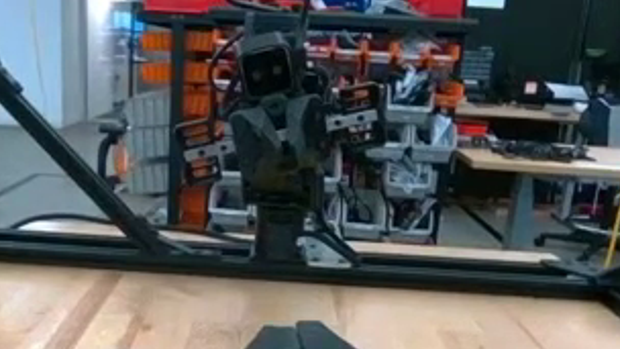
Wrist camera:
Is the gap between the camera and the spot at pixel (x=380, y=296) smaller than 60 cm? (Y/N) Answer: N
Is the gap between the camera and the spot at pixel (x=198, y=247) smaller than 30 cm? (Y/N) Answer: N
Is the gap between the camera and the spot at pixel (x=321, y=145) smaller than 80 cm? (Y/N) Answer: Y
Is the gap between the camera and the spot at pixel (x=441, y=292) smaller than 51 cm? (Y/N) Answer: N
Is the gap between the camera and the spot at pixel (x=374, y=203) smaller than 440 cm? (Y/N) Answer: Y
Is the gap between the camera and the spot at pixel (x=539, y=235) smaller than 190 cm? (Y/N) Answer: N
